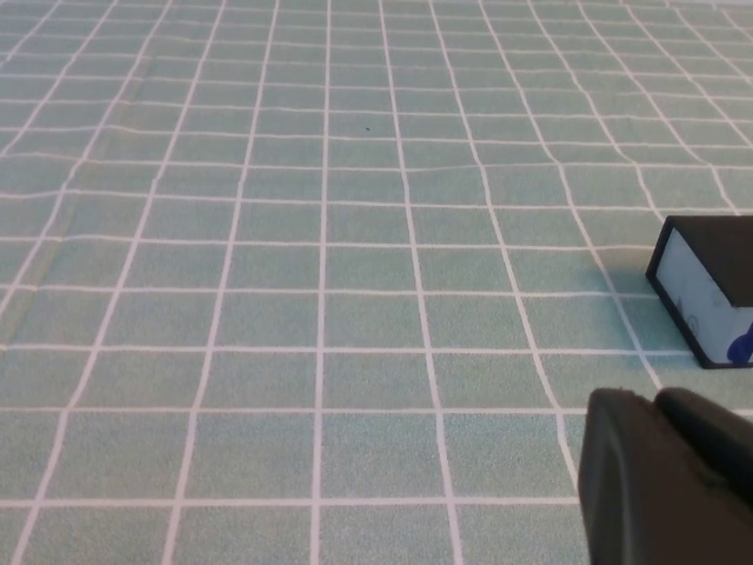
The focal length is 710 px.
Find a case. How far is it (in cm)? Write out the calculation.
Location: (705, 290)
Edge pixels: (699, 215), (699, 361)
Size in the image = 361 - 215 = 146 px
Actual size ≈ 7.1 cm
Depth = focal length · actual size / size in the image = 710 · 7.1 / 146 = 34.5 cm
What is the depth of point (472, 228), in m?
0.394
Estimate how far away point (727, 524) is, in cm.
8.1
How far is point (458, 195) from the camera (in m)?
0.419
